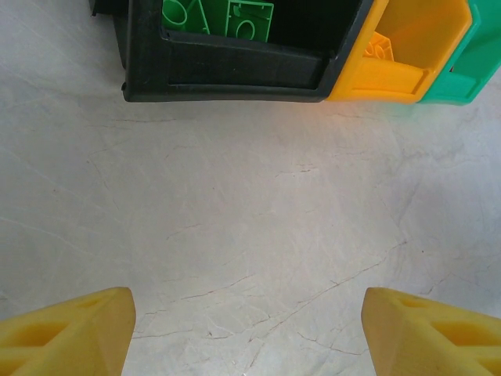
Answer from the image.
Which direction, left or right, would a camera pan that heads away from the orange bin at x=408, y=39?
left
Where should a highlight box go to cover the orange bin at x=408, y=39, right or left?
right
